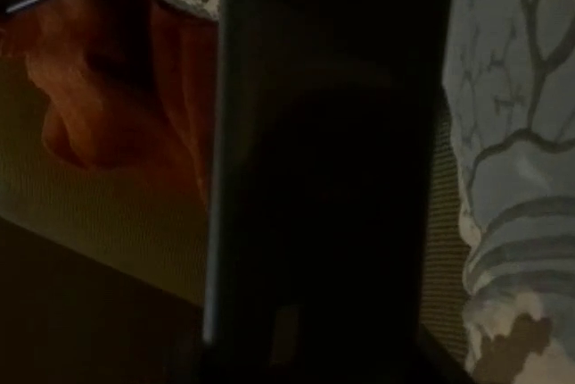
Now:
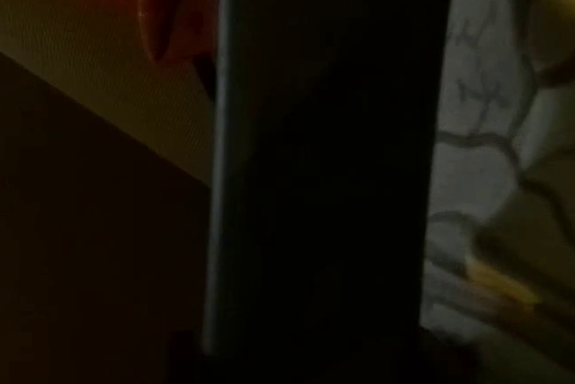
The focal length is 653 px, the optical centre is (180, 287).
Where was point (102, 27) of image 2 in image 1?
[162, 208]
